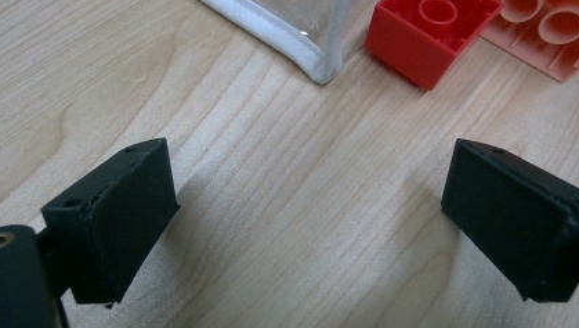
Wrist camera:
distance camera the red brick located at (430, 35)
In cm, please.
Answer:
10.1
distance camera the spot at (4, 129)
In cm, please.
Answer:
10.6
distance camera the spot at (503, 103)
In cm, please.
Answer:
11.5
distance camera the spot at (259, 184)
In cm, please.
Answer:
10.0
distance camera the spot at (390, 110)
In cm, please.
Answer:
11.2
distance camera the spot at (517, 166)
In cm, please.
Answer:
6.4
